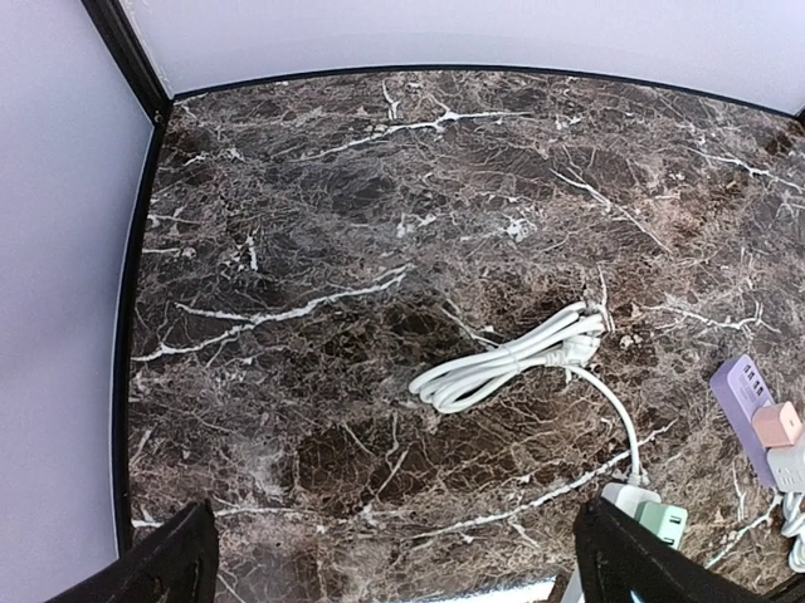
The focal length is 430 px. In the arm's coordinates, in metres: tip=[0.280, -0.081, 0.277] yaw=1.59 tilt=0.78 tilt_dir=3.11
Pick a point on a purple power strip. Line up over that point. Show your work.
Purple power strip: pixel (738, 388)
Going straight down, the gripper lands at: (386, 478)
Offset right in the image ~ 0.359 m
Offset up in the image ~ 0.049 m
Image right, in the arm's axes = (cos(yaw), sin(yaw)) = (cos(1.59), sin(1.59)) = (-0.019, 1.000)
Image up, in the arm's axes = (-sin(yaw), cos(yaw)) = (-1.000, -0.019)
Move = offset right * image right + offset up * image up = 0.359 * (-0.019, 1.000) + 0.049 * (-1.000, -0.019) = (-0.056, 0.358) m
Goal = tip + move = (0.280, -0.081) + (-0.056, 0.358) = (0.224, 0.277) m
Distance to move = sqrt((-0.056)**2 + 0.358**2) = 0.362 m
Lined up to begin with (within 0.02 m)? 0.362 >= 0.02, so no
